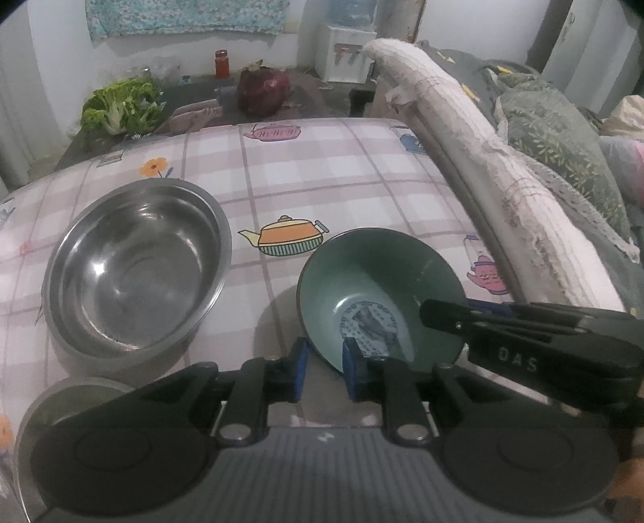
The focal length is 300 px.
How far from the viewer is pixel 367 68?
4.938ft

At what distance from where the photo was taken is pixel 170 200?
23.6 cm

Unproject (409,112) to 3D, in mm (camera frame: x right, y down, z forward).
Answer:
(147, -282, 454)

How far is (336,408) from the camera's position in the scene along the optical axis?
7.83 inches

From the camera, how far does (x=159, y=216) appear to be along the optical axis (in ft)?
0.788

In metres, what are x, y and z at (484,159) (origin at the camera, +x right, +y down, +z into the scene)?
(0.200, -0.145, 0.318)

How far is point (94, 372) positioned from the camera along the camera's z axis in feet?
0.497

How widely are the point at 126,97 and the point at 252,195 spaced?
368 millimetres

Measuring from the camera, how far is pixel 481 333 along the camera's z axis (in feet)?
0.424

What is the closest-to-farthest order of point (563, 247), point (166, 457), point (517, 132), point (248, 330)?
point (166, 457) → point (248, 330) → point (563, 247) → point (517, 132)

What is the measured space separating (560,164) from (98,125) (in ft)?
2.445

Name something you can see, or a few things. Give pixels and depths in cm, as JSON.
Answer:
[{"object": "table", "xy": [322, 173], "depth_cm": 32.7}, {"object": "green bowl", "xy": [382, 282], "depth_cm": 22.1}, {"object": "purple cabbage", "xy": [264, 91], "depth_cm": 42.3}, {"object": "red jar", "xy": [221, 63], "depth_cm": 135.6}, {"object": "empty steel bowl", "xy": [137, 266], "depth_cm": 23.4}]

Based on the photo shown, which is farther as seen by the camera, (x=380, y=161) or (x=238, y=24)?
(x=238, y=24)

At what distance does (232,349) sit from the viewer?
0.213 meters

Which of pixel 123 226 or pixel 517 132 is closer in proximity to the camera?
pixel 123 226

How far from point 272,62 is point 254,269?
1.909 metres

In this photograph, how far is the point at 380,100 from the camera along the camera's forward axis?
63.1 cm

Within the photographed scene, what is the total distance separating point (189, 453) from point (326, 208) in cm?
27.1
